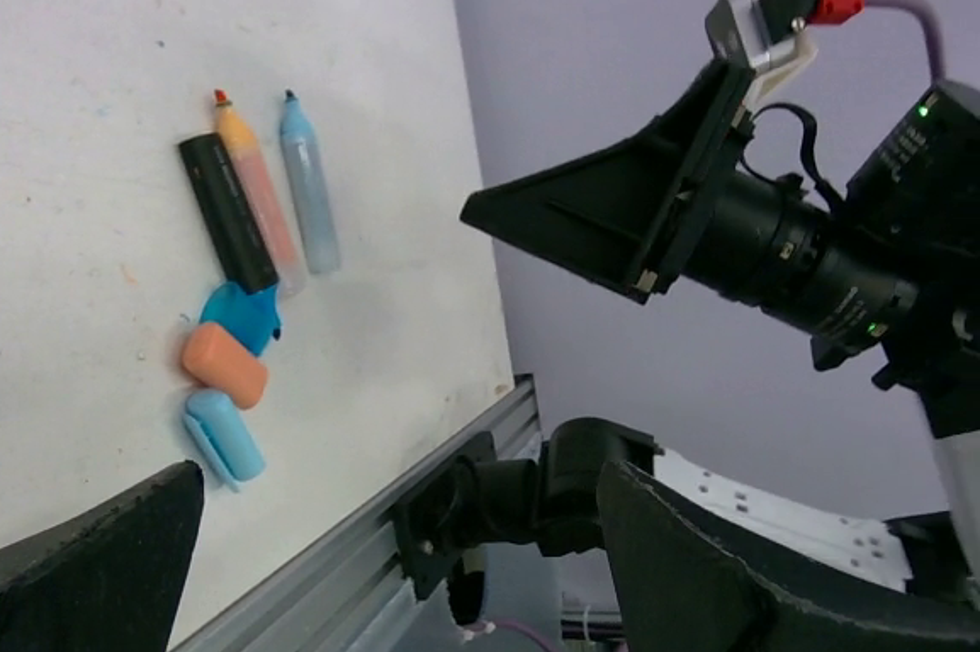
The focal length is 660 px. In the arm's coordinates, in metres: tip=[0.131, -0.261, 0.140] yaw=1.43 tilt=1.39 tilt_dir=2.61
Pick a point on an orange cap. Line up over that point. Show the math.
Orange cap: pixel (216, 357)
Going straight down, the gripper lands at: (5, 507)
Offset right in the image ~ 0.067 m
Offset up in the image ~ 0.068 m
Image right, in the arm's axes = (cos(yaw), sin(yaw)) = (cos(1.43), sin(1.43)) = (0.140, 0.990)
Image up, in the arm's axes = (-sin(yaw), cos(yaw)) = (-0.990, 0.140)
Move = offset right * image right + offset up * image up = 0.067 * (0.140, 0.990) + 0.068 * (-0.990, 0.140) = (-0.058, 0.076) m
Target = tip + move = (0.131, -0.261) + (-0.058, 0.076) = (0.073, -0.185) m
Length of the move = sqrt((-0.058)**2 + 0.076**2) = 0.096 m
Already lined up (within 0.02 m)? 0.096 >= 0.02, so no
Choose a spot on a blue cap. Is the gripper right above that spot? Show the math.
Blue cap: pixel (211, 416)
Going straight down, the gripper lands at: (5, 507)
Offset right in the image ~ 0.069 m
Offset up in the image ~ 0.043 m
Image right, in the arm's axes = (cos(yaw), sin(yaw)) = (cos(1.43), sin(1.43)) = (0.140, 0.990)
Image up, in the arm's axes = (-sin(yaw), cos(yaw)) = (-0.990, 0.140)
Move = offset right * image right + offset up * image up = 0.069 * (0.140, 0.990) + 0.043 * (-0.990, 0.140) = (-0.033, 0.074) m
Target = tip + move = (0.131, -0.261) + (-0.033, 0.074) = (0.098, -0.187) m
Length of the move = sqrt((-0.033)**2 + 0.074**2) = 0.081 m
Lined up (within 0.02 m)? 0.081 >= 0.02, so no
